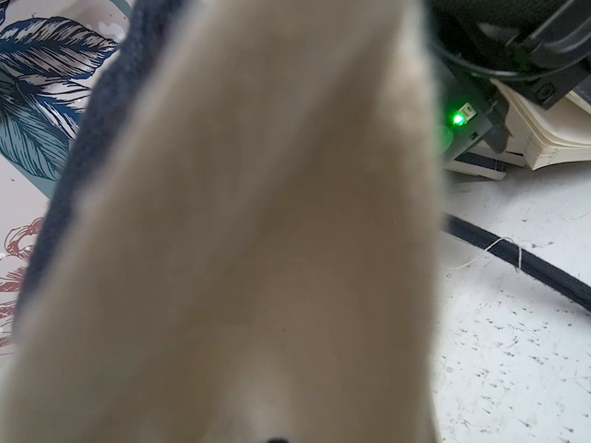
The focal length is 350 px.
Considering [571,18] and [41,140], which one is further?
[41,140]

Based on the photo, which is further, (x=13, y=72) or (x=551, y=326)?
(x=13, y=72)

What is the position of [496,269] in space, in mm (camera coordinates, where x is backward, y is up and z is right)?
(-260, -34, 146)

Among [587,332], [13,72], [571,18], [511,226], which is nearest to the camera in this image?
[571,18]

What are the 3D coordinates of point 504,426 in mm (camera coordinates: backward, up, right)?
(-192, -108, 116)

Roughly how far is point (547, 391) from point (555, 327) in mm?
40

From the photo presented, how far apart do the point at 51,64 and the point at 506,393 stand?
26.27 inches

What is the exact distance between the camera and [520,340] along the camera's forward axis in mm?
220

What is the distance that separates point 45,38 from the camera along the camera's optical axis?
1.734 feet

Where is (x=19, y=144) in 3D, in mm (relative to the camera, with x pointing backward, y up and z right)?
(-518, 104, -404)

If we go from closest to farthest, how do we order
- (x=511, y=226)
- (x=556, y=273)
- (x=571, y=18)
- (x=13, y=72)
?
(x=571, y=18)
(x=556, y=273)
(x=511, y=226)
(x=13, y=72)

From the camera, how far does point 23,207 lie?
0.526 metres

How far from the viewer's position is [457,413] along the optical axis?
206 millimetres

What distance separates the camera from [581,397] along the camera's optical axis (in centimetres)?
18.8

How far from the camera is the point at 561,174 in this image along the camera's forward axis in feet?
0.959

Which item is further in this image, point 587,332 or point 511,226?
point 511,226

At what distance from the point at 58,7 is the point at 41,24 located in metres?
0.035

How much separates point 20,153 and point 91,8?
0.236 m

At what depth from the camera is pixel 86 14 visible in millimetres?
561

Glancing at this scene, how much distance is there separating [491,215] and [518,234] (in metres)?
0.027

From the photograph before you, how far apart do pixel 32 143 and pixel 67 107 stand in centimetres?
7.2

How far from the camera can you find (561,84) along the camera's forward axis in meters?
0.141

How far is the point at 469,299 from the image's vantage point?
0.828ft
